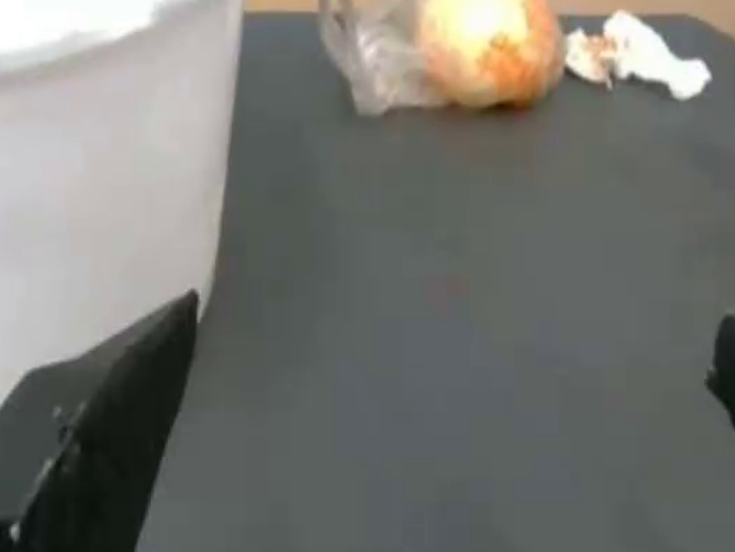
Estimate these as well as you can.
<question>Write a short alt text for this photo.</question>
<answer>Robot gripper over a dark surface with a few objects</answer>
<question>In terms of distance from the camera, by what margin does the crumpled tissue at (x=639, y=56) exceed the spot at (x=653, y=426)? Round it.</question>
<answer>22 centimetres more distance.</answer>
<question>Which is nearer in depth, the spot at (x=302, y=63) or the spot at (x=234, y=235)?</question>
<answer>The spot at (x=234, y=235), it seems.</answer>
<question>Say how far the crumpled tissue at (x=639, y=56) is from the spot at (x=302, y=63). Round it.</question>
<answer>Straight line: 21 centimetres.</answer>
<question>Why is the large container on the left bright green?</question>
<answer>The large container on the left is actually white, not green.</answer>
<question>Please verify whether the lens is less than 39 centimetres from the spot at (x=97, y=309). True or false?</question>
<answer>true</answer>
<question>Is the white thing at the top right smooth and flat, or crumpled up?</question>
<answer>It is crumpled up.</answer>
